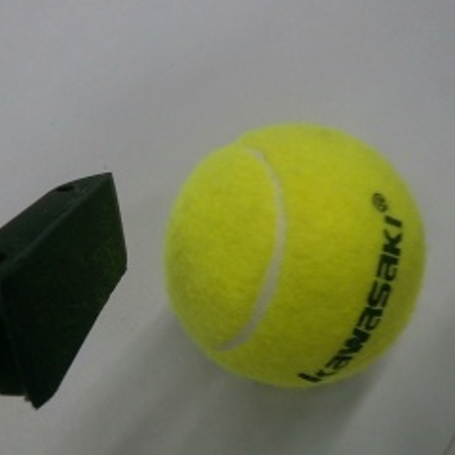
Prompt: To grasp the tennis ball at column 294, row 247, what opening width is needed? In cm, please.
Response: Around 5.8 cm

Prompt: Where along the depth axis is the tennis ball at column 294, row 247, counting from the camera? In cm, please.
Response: Around 7.8 cm

